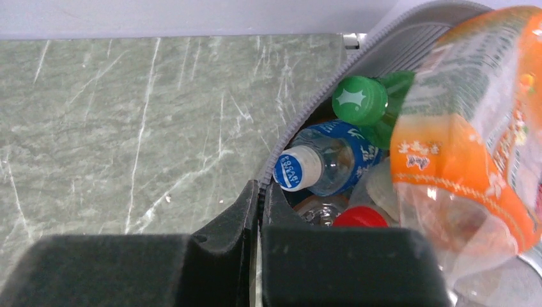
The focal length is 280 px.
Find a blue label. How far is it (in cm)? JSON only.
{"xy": [288, 173], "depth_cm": 18.4}
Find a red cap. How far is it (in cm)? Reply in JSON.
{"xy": [360, 217], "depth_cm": 16.9}
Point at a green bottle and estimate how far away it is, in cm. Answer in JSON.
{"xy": [367, 98], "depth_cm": 16.8}
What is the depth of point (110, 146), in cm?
39.6
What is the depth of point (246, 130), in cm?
44.9
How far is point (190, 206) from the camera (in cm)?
41.1
